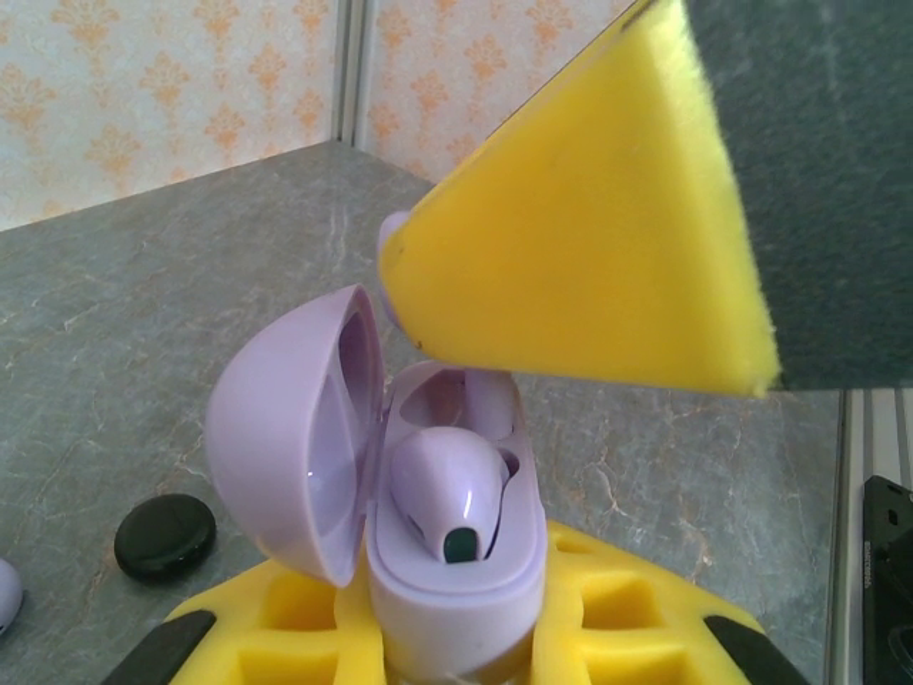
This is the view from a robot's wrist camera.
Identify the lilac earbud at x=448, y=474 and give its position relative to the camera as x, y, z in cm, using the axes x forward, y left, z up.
(5.7, 0.0, -1.3)
